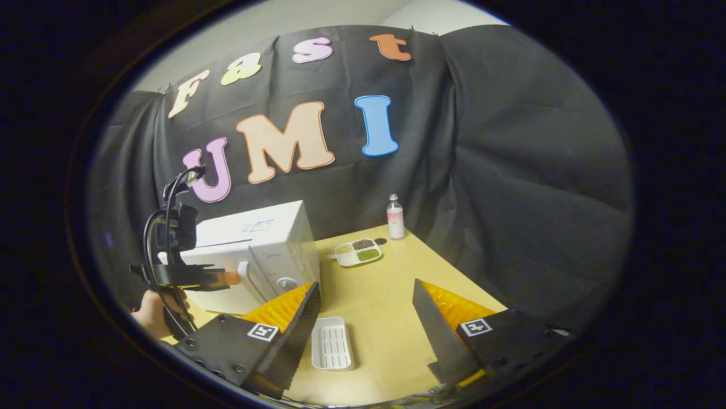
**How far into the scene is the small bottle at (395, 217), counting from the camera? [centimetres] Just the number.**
64.3

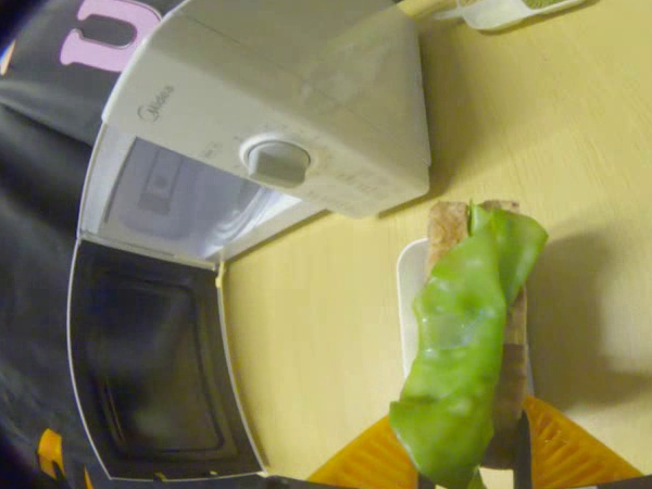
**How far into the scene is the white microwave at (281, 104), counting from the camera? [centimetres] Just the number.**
17.3

